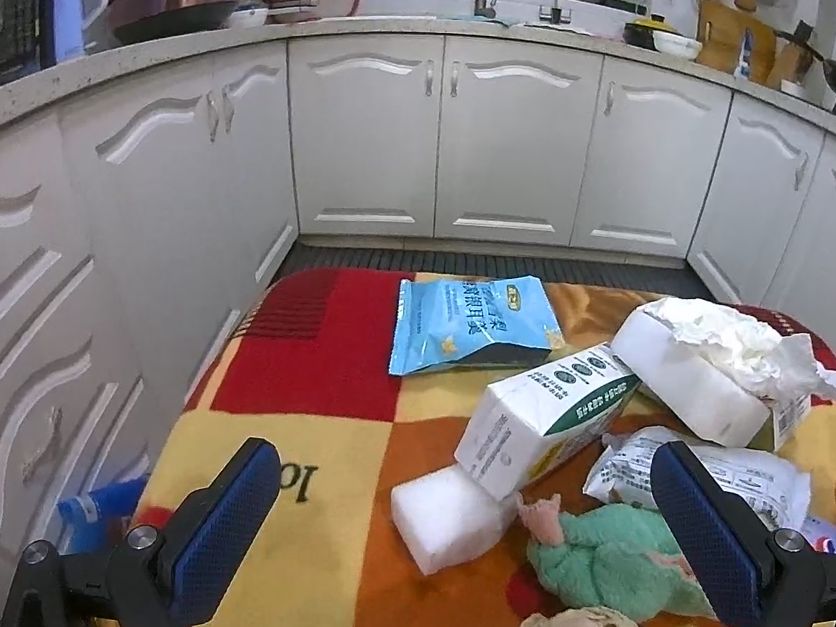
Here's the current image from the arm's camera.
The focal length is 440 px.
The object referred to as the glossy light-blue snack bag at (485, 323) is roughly 11.7 centimeters long.
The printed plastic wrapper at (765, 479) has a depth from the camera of 16.7 centimeters.
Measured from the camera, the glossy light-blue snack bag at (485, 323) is 28.9 centimeters away.
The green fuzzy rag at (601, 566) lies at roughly 16.1 centimeters from the camera.
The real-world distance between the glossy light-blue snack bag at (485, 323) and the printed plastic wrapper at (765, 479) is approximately 19.3 centimeters.
